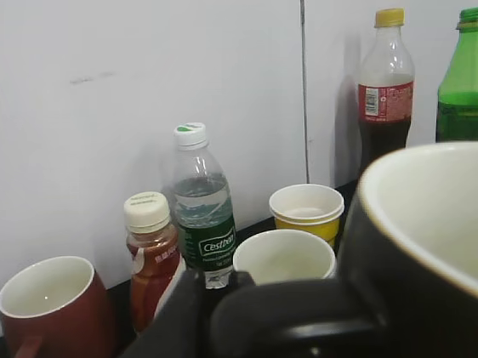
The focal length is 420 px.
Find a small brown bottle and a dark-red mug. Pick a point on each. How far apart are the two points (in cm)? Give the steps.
Small brown bottle: pixel (152, 256), depth ≈ 28.5 cm
Dark-red mug: pixel (54, 319), depth ≈ 31.1 cm
Gap in the image plane ≈ 9.1 cm
Depth gap = 31.1 - 28.5 = 2.6 cm
Straight-line distance = √(gap in the image plane² + depth gap²) = √(9.1² + 2.6²) = 9.5 cm
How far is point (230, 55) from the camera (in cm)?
45.1
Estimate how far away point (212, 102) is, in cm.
45.8
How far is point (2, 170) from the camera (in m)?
0.37
